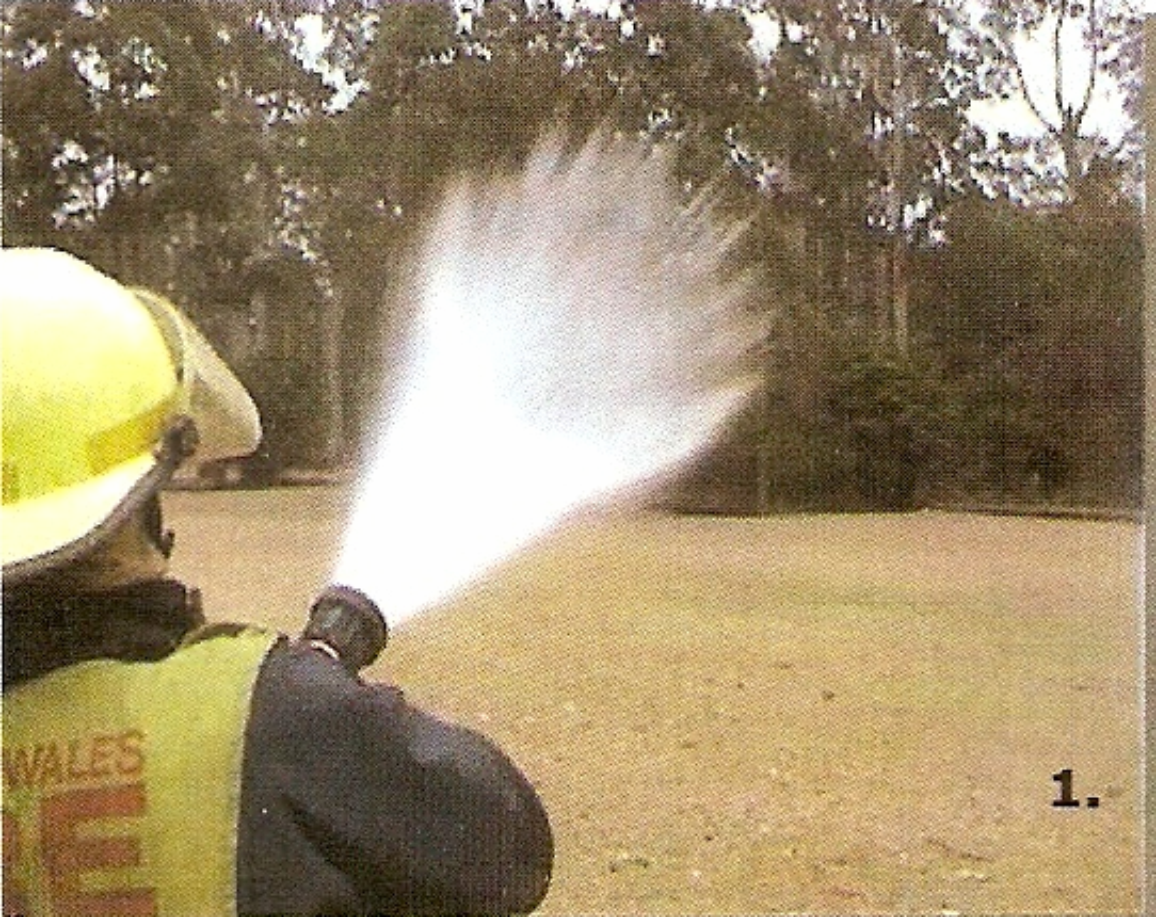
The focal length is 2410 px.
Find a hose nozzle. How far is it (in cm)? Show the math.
Location: (348, 625)
Endpoints: (318, 596), (376, 657)
Span in the image = √((376 − 318)² + (657 − 596)²) = 84 px
Physical span ≈ 9.0 cm
Distance from the camera = focal length × physical span / span in the image = 2410 × 9.0 / 84 = 258.2 cm
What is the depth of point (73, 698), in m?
2.519
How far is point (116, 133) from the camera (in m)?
2.615
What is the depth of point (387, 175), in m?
2.602
